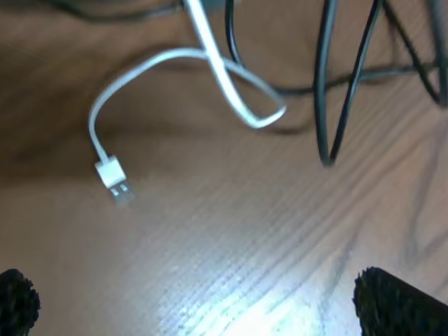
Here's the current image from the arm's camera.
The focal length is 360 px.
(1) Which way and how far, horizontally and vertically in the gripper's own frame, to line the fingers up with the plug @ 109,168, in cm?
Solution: left by 5.1 centimeters, down by 2.7 centimeters
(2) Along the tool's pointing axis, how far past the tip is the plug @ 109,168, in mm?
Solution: approximately 125 millimeters
